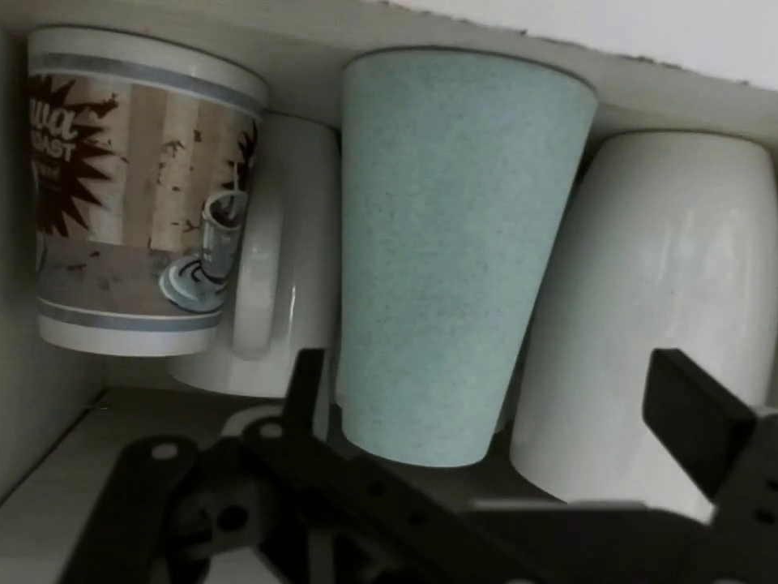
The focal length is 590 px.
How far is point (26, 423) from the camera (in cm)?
28.0
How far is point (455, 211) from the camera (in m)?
0.183
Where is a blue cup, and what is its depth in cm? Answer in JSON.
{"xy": [468, 122], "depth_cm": 17.4}
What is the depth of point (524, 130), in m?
0.175
